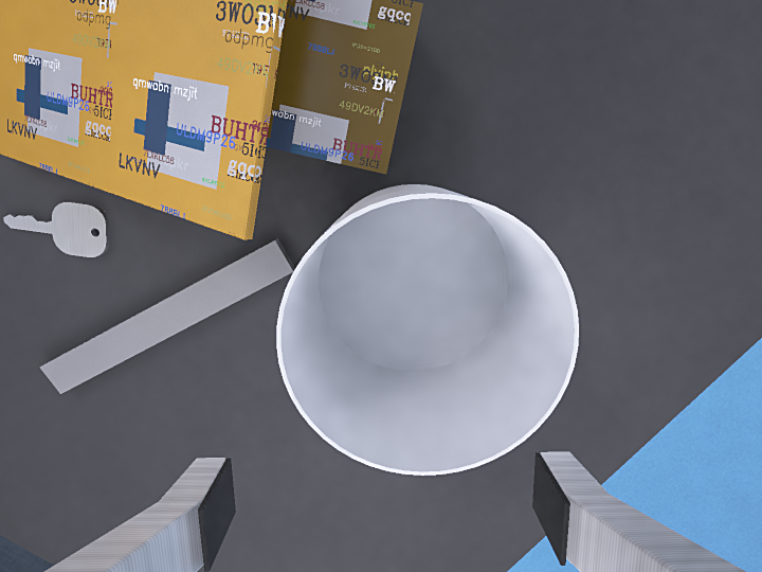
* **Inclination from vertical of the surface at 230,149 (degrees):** 64°
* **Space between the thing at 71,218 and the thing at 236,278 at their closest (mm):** 33 millimetres
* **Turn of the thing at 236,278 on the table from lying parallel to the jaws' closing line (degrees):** 27°
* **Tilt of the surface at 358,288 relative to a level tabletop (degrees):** 0°
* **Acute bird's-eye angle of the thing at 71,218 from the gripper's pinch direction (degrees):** 9°
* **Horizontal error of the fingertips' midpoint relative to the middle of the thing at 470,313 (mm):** 25 millimetres
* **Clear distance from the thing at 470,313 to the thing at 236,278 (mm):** 11 millimetres
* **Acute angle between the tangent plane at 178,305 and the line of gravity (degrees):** 90°
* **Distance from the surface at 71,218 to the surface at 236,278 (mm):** 82 millimetres
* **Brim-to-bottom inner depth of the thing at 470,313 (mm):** 76 millimetres
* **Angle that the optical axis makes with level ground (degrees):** 74°
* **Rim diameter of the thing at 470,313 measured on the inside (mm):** 95 millimetres
